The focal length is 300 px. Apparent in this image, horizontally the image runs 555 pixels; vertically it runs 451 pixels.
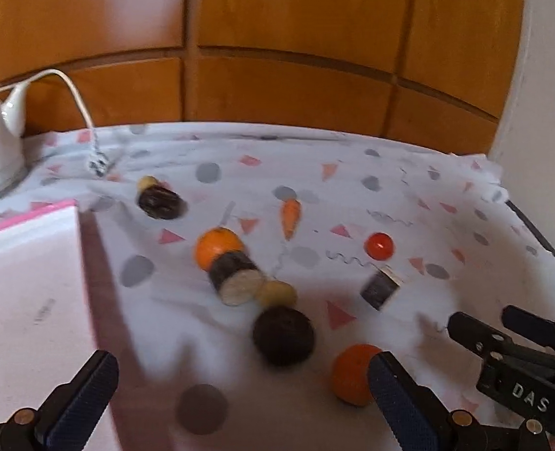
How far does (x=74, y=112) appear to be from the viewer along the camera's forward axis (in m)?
0.409

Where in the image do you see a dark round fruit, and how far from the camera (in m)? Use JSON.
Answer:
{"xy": [283, 335], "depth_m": 0.181}

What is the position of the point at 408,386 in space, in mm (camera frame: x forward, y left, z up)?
(78, -43, -49)

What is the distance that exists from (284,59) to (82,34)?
13.50 inches

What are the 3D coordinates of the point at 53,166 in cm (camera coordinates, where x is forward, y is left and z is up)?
(36.7, 34.3, 10.7)

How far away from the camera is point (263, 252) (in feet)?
0.928

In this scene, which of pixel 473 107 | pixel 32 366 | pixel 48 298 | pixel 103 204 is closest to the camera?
pixel 32 366

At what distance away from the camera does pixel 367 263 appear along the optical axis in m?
0.299

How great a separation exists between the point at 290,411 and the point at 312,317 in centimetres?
8.3

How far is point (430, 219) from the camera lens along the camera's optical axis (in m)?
0.404

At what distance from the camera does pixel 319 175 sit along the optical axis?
1.345 ft

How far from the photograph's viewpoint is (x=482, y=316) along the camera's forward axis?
25.7cm

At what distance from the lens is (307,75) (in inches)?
19.25

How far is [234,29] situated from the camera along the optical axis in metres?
0.410

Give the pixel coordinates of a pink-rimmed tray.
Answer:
[78, 275]

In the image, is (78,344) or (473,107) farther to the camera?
(473,107)

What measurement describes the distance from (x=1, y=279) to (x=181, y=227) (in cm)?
19.3

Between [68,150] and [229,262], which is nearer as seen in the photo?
[229,262]

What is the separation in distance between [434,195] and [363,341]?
35.2 centimetres
